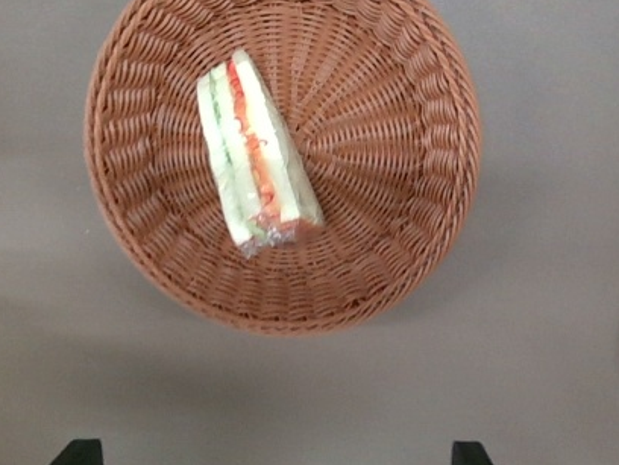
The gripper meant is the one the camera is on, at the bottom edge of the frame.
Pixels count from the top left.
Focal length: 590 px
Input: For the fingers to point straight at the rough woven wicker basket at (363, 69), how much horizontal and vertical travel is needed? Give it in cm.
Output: Aligning the claw with the rough woven wicker basket in the end effector's frame takes 4.3 cm to the right and 14.8 cm up.
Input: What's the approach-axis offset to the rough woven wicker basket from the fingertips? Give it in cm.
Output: Counting only the direction the gripper points, the rough woven wicker basket is ahead of the jaw tips by 31.4 cm.
